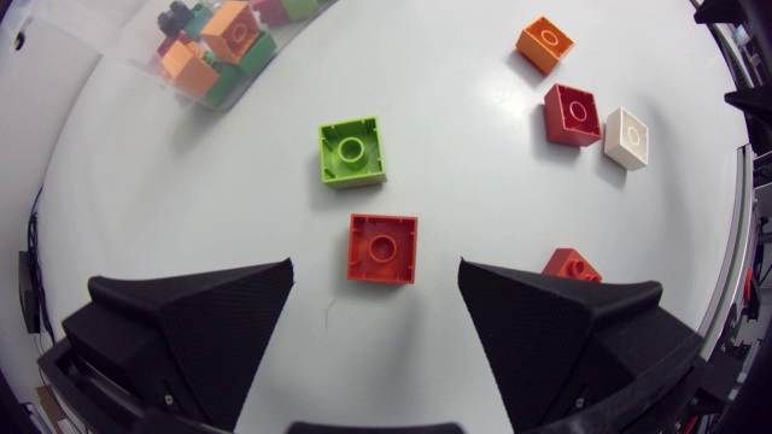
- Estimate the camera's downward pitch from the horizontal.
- 84°
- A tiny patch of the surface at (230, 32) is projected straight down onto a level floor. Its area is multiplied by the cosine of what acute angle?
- 85°
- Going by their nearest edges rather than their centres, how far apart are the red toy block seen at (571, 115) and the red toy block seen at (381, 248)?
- 0.095 m
